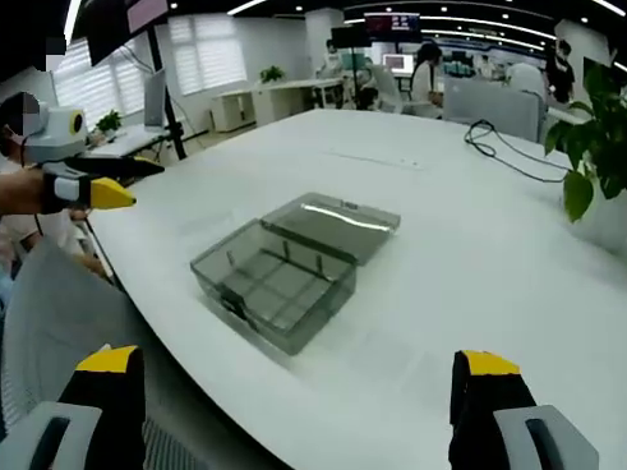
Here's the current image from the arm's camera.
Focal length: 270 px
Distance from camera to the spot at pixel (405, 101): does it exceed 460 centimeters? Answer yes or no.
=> No.
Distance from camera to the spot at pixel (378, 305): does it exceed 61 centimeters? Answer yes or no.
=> No.
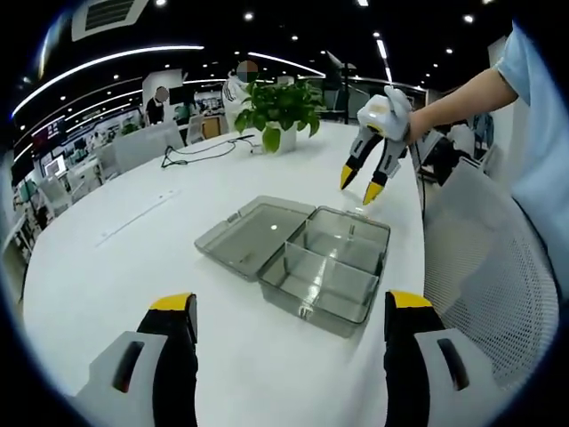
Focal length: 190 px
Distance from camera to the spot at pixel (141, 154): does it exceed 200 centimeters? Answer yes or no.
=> No.
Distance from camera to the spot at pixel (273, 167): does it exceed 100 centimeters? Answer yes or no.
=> No.
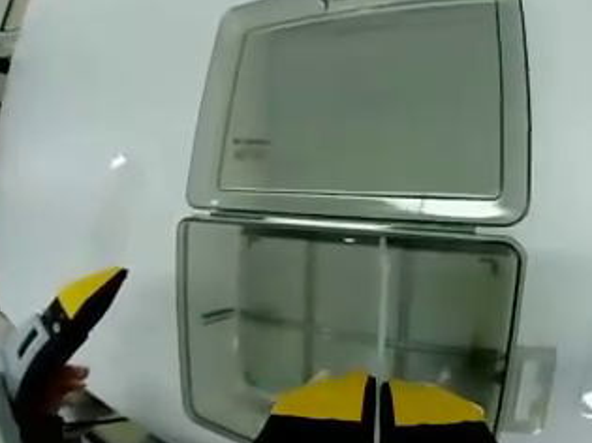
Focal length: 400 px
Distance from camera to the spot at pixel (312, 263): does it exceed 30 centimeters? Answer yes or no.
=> No.
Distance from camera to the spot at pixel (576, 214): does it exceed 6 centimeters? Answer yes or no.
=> Yes.
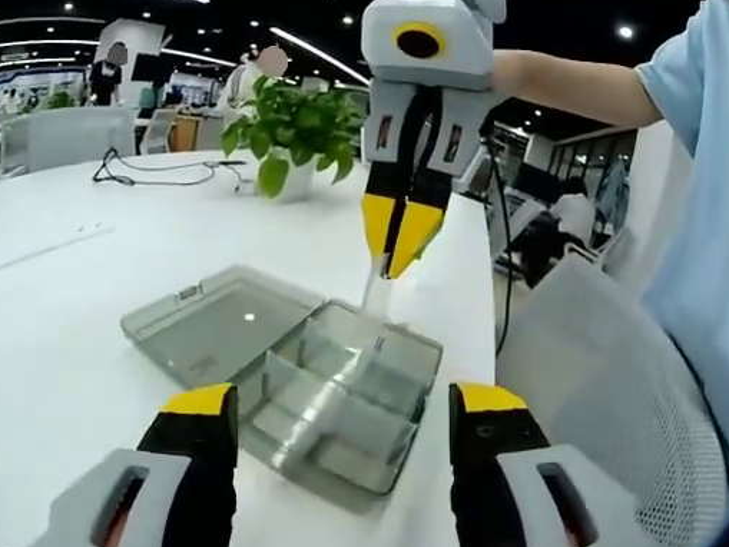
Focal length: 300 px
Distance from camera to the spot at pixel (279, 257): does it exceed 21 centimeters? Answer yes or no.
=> Yes.
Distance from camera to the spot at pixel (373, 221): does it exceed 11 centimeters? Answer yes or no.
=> Yes.
